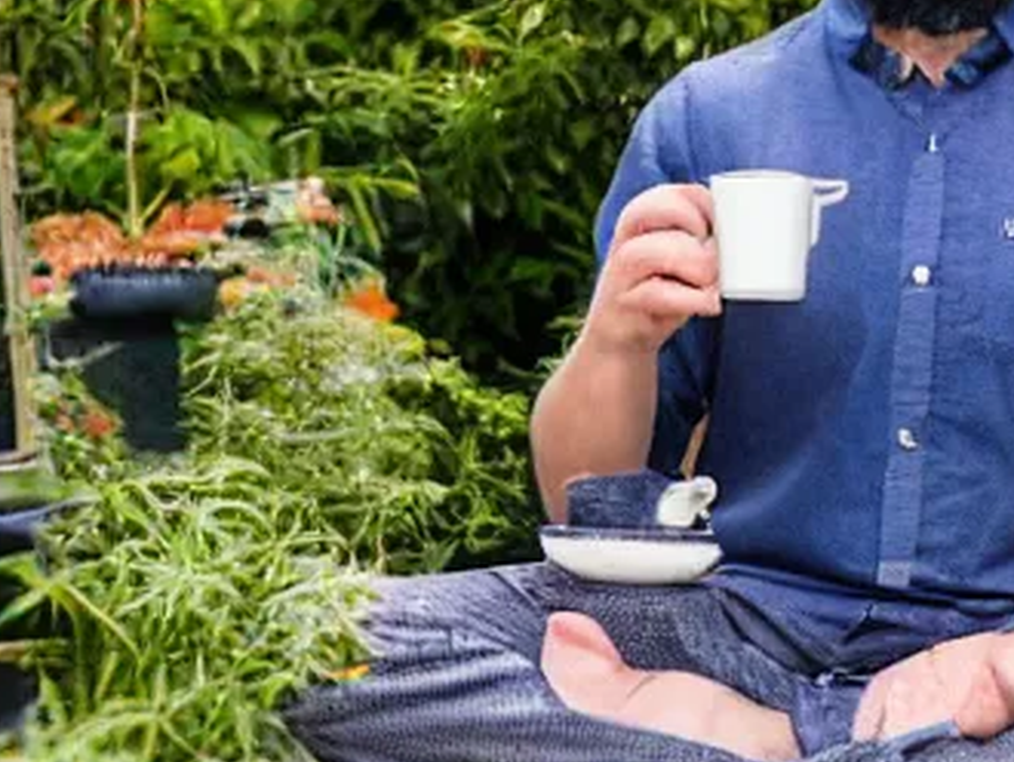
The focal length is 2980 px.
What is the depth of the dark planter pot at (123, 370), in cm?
442.6
